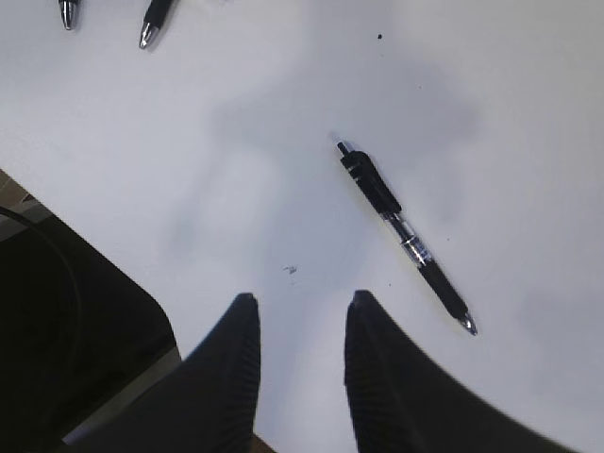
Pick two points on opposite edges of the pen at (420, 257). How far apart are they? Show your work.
Physical size ≈ 13.8 cm
Endpoints: (348, 150), (471, 333)
Size in the image = √((471 − 348)² + (333 − 150)²) = 220 px
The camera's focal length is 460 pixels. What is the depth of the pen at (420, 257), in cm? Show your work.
Depth = focal length × physical size / size in the image = 460 × 13.8 / 220 = 28.9 cm
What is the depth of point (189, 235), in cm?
30.3
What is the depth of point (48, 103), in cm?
30.5
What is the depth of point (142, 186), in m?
0.304
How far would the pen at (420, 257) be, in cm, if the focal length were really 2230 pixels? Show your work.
Depth = focal length × physical size / size in the image = 2230 × 13.8 / 220 = 139.9 cm
